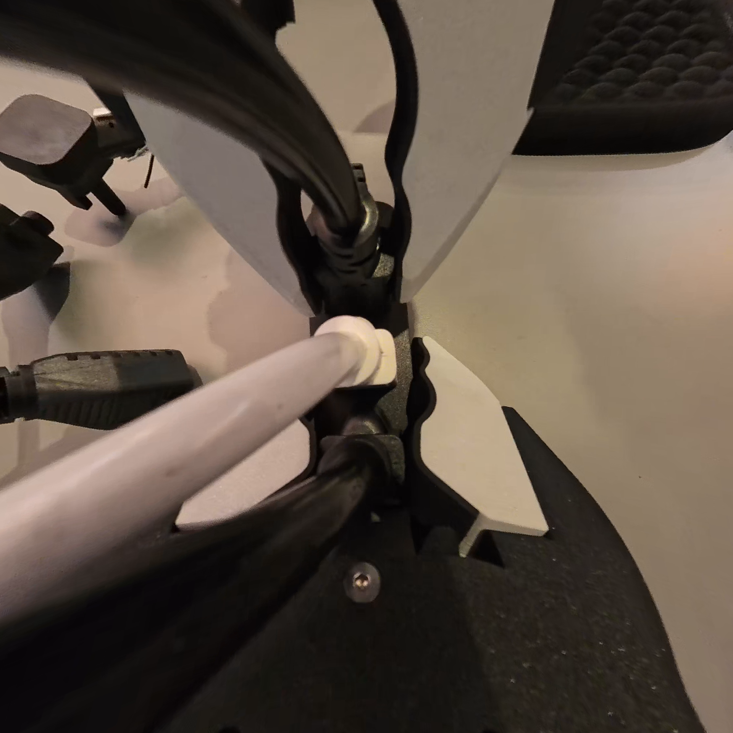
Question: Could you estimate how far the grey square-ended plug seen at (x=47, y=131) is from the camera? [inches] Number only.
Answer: 4.9

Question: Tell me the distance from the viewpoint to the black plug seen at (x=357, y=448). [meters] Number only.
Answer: 0.075

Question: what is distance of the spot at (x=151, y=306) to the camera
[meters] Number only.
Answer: 0.154

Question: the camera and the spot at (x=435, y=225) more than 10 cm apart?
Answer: no

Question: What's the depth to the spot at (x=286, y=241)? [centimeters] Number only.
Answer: 7.5

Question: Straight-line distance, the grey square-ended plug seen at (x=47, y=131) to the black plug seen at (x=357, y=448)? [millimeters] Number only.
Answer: 180

